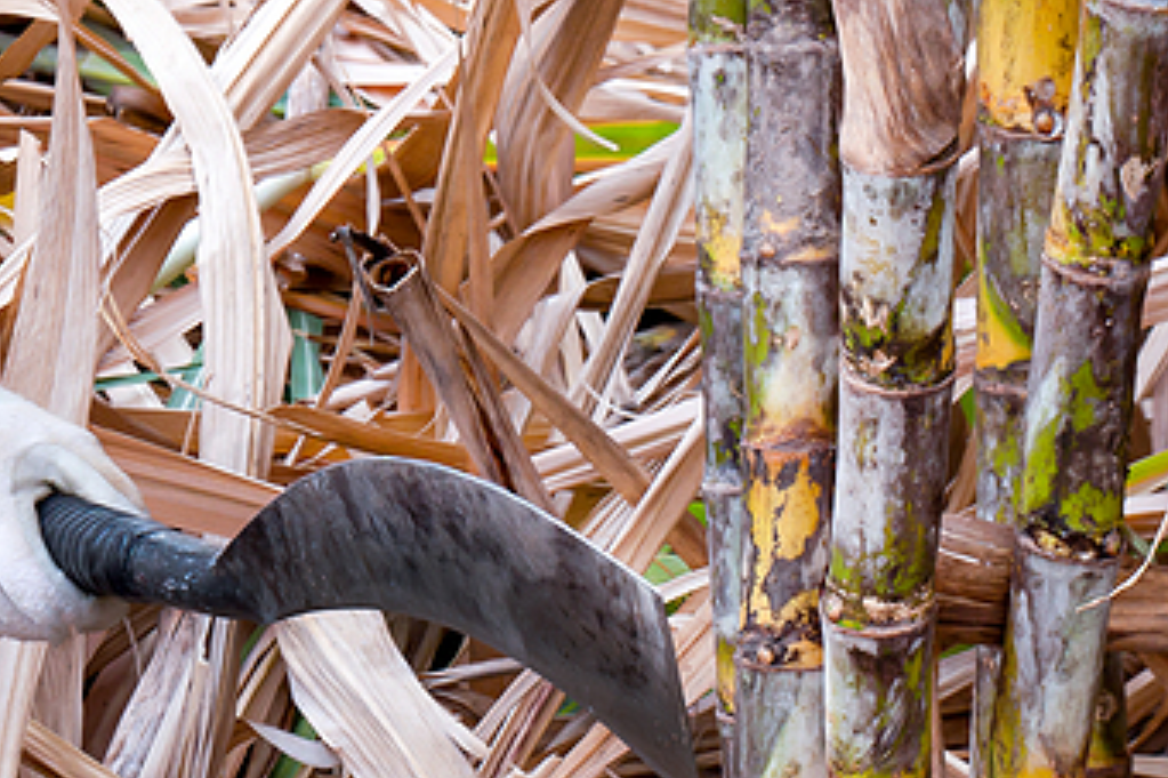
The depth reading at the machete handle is 4.6 feet.
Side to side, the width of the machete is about 0.2 feet.
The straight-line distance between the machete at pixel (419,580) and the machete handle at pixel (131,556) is 0.5 feet.
